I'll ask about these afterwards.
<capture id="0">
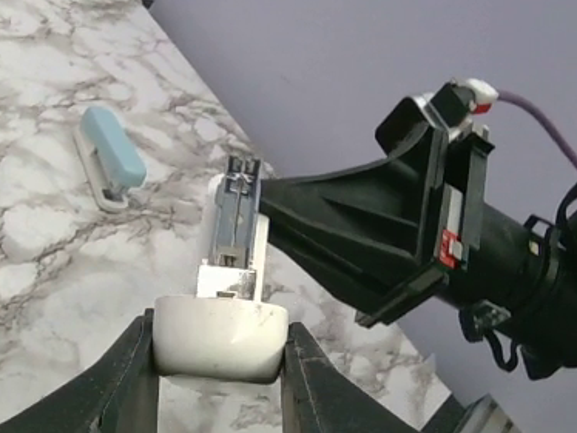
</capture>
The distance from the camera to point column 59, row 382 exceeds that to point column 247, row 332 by 27cm.
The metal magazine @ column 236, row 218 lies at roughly 24cm from the camera.
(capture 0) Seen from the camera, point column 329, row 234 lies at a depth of 27cm.
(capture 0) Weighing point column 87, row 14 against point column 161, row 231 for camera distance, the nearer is point column 161, row 231.
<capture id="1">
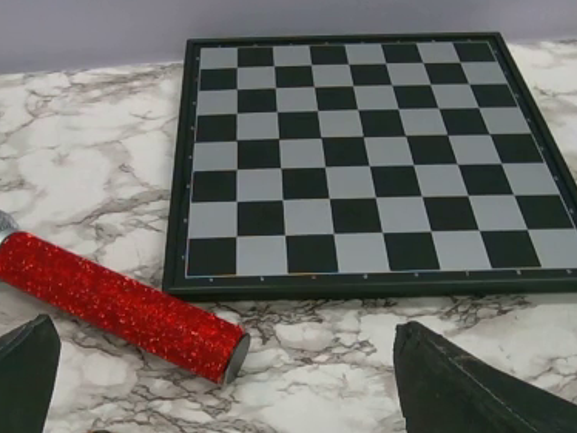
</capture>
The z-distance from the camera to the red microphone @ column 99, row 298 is 39cm.
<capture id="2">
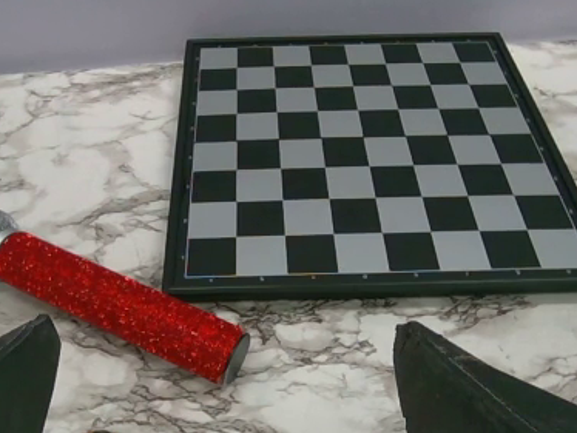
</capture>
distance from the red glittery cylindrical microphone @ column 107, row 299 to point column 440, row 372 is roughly 31cm
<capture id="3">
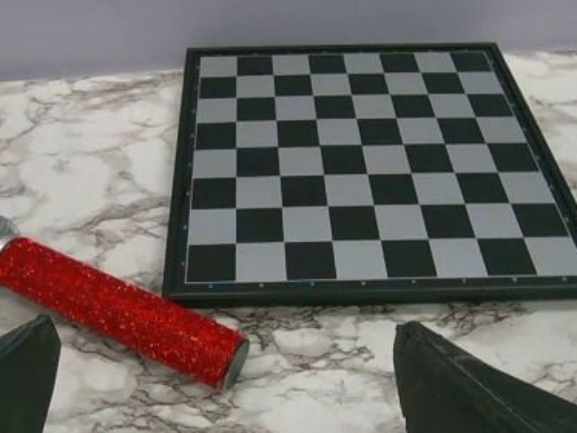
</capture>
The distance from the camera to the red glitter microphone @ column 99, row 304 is 39cm.
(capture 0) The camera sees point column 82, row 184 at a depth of 54cm.
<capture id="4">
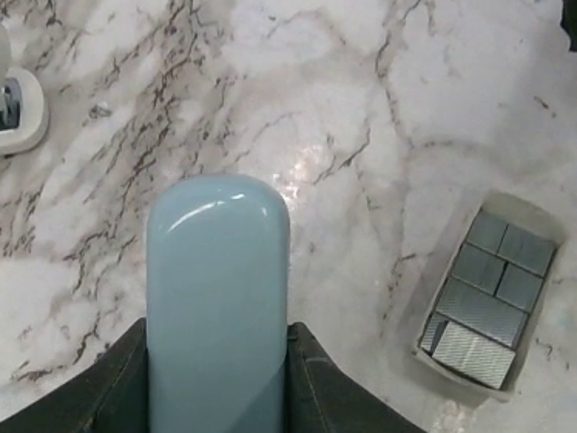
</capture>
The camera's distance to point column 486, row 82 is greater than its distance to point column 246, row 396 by 11cm.
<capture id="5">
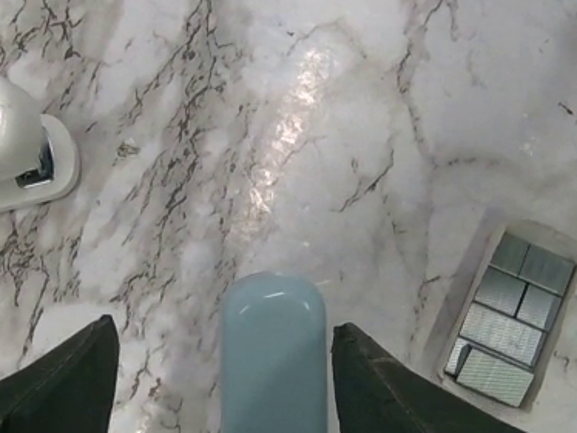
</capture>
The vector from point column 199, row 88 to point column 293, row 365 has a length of 11cm.
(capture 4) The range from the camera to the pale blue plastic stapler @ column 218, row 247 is 11cm.
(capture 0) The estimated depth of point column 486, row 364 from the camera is 75cm.
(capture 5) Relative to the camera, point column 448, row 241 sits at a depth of 21cm.
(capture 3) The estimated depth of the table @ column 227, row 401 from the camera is 38cm.
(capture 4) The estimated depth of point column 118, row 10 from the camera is 22cm.
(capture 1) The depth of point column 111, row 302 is 38cm.
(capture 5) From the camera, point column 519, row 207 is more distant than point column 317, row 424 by 7cm.
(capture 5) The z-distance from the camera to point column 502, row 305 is 20cm.
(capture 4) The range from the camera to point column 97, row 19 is 22cm.
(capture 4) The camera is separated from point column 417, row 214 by 20cm.
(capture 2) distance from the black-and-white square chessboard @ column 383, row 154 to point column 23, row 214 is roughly 30cm
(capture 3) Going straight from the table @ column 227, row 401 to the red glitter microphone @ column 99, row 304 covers 11cm.
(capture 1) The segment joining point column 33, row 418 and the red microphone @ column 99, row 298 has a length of 27cm.
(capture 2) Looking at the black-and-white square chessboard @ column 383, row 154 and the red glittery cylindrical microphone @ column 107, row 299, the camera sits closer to the red glittery cylindrical microphone.
